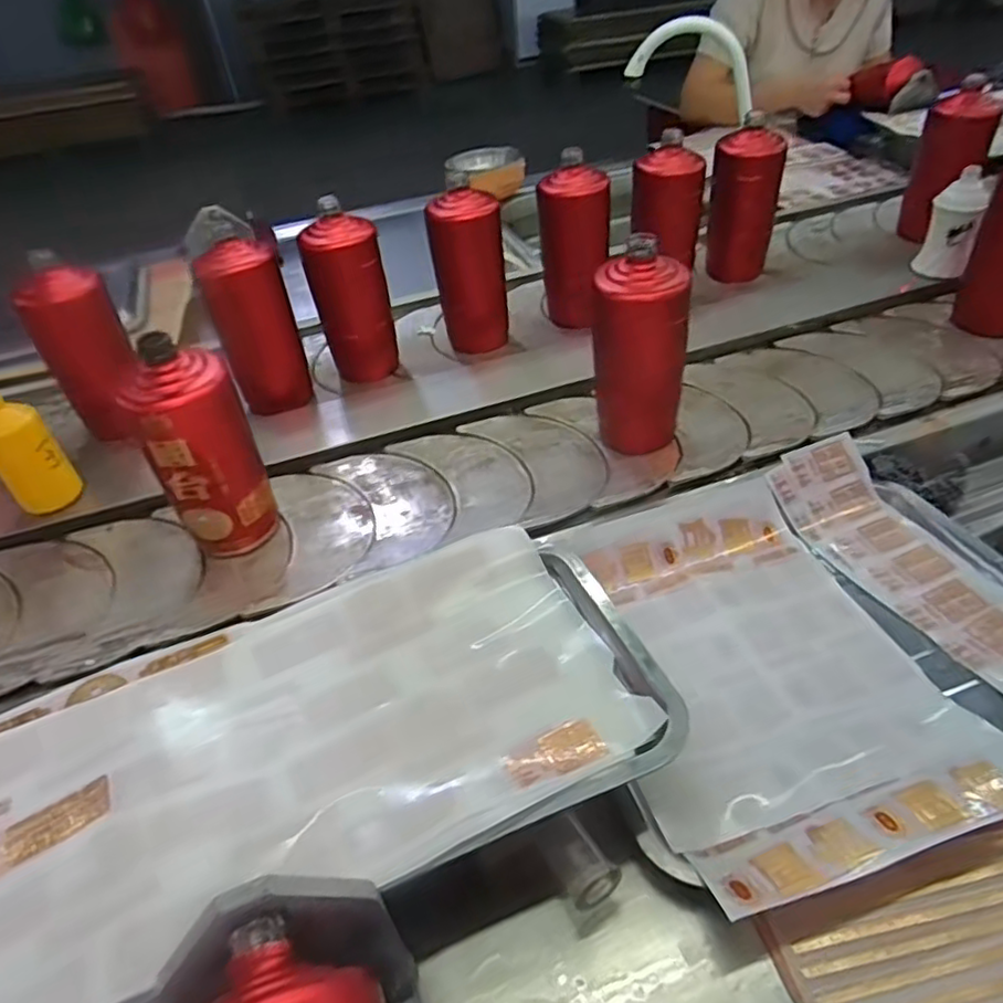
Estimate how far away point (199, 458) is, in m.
0.535
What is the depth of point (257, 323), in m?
0.714
